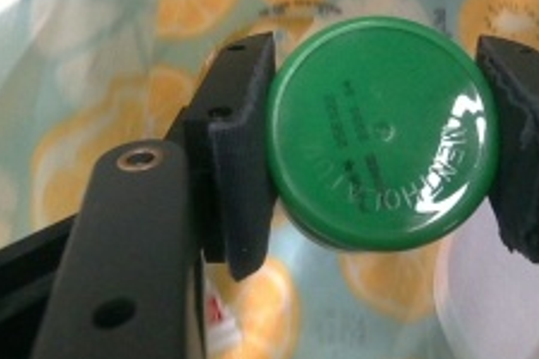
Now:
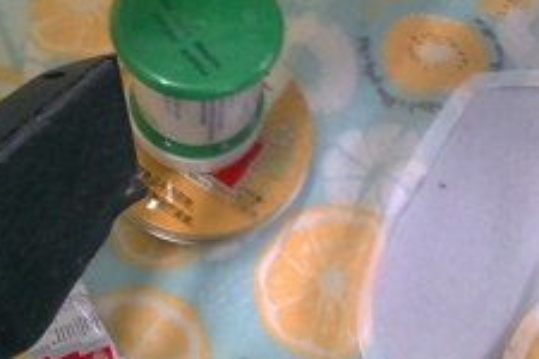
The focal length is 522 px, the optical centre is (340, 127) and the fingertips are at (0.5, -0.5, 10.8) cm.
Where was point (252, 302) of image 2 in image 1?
[337, 264]
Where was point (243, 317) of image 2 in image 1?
[329, 276]
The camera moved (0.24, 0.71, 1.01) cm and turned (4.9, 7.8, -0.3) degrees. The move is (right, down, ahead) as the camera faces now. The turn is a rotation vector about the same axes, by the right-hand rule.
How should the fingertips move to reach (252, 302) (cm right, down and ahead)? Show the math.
Match in image 1: (337, 264)
Lens distortion: small, but there's too little parallax to triangulate reliably
Estimated depth ≈ 17.1 cm
Right of the camera = (x − centre x) × depth / focal length = (252 − 340) × 17.1 / 522 = -2.9 cm
Down from the camera = (y − centre y) × depth / focal length = (302 − 127) × 17.1 / 522 = 5.7 cm
From the fingertips = (right, down, depth) − fingertips = (-2.9, 5.7, 17.1) − (0.5, -0.5, 10.8) = (-3.4, 6.2, 6.3) cm
If I closed now, would that point be between the fingertips? no
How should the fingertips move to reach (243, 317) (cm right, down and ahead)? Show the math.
Match in image 1: (329, 276)
Lens distortion: small, but there's too little parallax to triangulate reliably
Estimated depth ≈ 16.8 cm
Right of the camera = (x − centre x) × depth / focal length = (243 − 340) × 16.8 / 522 = -3.1 cm
Down from the camera = (y − centre y) × depth / focal length = (317 − 127) × 16.8 / 522 = 6.1 cm
From the fingertips = (right, down, depth) − fingertips = (-3.1, 6.1, 16.8) − (0.5, -0.5, 10.8) = (-3.6, 6.6, 6.0) cm
If I closed now, would that point be between the fingertips? no
